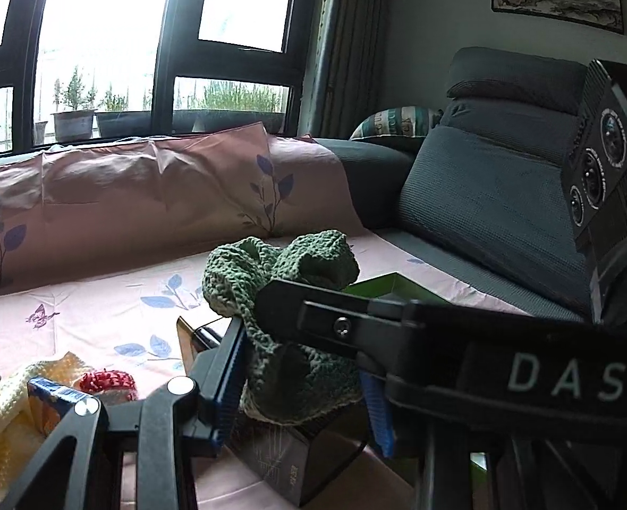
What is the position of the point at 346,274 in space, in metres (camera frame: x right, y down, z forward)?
(0.014, 0.008, 0.140)

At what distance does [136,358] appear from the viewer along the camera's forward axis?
1.085ft

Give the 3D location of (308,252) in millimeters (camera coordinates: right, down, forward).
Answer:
(-2, -1, 131)

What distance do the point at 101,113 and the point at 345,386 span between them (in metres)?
1.364

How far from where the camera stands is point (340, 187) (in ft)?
2.695

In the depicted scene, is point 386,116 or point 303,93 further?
point 303,93

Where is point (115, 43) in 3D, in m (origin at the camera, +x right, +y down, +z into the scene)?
(-0.756, -0.798, 0.875)

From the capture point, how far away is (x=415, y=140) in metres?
1.062

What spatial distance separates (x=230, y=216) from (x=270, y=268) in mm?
550

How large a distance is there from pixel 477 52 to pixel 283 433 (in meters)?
1.271

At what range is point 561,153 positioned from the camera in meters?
0.702

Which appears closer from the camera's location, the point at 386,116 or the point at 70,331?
the point at 70,331

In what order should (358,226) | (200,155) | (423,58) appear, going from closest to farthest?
(200,155) < (358,226) < (423,58)

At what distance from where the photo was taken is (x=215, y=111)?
4.238 ft

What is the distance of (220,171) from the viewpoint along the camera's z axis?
2.131 feet

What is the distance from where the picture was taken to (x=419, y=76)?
1.246 meters

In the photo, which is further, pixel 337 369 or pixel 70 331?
pixel 70 331

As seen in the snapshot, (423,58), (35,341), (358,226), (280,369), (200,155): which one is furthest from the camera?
(423,58)

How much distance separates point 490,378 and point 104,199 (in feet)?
2.039

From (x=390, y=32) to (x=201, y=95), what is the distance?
94.8 cm

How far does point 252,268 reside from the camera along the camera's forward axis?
128mm

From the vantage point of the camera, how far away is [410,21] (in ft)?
3.903

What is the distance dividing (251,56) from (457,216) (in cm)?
108.1
